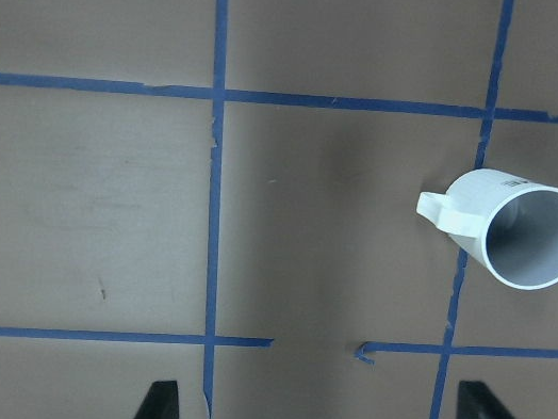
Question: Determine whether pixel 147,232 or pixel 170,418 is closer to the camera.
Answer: pixel 170,418

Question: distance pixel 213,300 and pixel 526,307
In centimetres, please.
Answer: 30

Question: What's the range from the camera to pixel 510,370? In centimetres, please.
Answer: 48

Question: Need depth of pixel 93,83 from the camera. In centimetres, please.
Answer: 44

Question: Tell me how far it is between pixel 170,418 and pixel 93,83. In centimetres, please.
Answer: 37

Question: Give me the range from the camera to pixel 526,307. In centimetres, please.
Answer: 47

